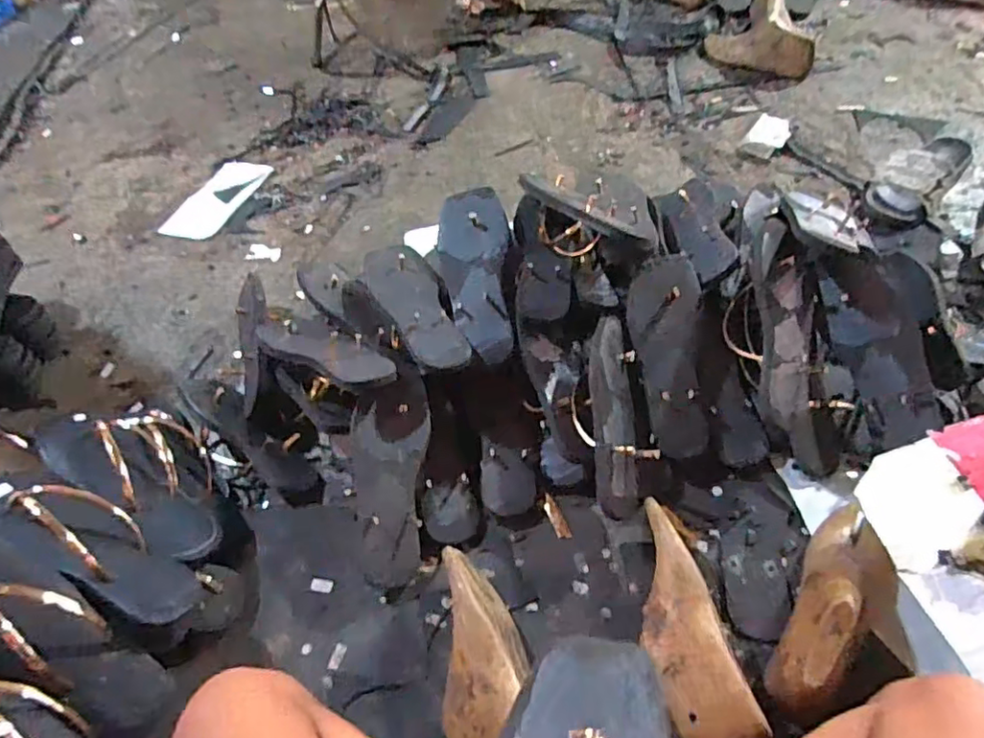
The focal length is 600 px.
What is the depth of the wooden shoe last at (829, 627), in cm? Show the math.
Opposite edges: (858, 505), (789, 719)
Real size: about 21.7 cm
Apparent size = sqrt((858 - 789)^2 + (719 - 505)^2) = 225 px
Depth = focal length * real size / apparent size = 600 * 21.7 / 225 = 57.9 cm
